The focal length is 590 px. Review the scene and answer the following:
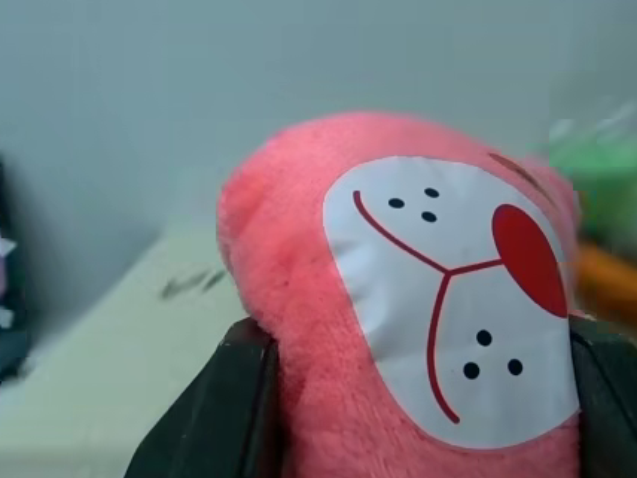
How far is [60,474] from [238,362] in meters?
0.343

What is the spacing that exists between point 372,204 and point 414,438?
0.035 m

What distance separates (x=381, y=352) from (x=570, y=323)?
3.2cm

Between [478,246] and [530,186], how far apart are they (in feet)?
0.086

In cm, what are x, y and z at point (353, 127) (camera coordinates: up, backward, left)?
(2.0, -10.9, -0.7)

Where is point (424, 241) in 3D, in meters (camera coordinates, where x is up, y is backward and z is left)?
(-0.001, -0.086, -0.016)

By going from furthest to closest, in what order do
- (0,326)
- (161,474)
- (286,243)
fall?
(0,326), (286,243), (161,474)

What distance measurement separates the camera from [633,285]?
365 millimetres

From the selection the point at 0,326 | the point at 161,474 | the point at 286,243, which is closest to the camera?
the point at 161,474

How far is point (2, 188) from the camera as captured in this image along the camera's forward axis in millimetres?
713

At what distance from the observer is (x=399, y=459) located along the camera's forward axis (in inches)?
2.73

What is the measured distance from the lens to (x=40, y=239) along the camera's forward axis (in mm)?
742

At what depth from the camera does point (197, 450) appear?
6.4cm

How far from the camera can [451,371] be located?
0.075 m

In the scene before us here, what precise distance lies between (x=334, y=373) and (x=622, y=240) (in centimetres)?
37.2

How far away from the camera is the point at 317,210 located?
0.090 m

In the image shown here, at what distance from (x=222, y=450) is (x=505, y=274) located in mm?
48

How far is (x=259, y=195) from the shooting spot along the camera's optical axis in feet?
0.326

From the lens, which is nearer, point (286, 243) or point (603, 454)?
point (603, 454)

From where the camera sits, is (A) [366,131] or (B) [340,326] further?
(A) [366,131]

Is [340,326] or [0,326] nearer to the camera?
[340,326]

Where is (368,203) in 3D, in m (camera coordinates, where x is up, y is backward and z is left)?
(0.005, -0.089, -0.008)

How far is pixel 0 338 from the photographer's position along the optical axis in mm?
688
